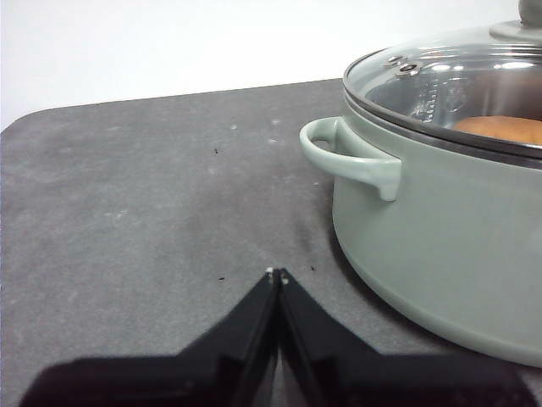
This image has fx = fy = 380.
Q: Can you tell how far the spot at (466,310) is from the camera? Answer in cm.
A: Around 20.3 cm
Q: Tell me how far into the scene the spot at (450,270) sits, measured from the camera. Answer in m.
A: Around 0.200 m
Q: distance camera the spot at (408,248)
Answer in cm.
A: Around 21.4 cm
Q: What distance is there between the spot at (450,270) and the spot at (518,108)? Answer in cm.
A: Around 18.2 cm
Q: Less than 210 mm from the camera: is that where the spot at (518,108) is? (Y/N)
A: N
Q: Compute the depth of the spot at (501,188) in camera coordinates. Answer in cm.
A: Around 16.7 cm
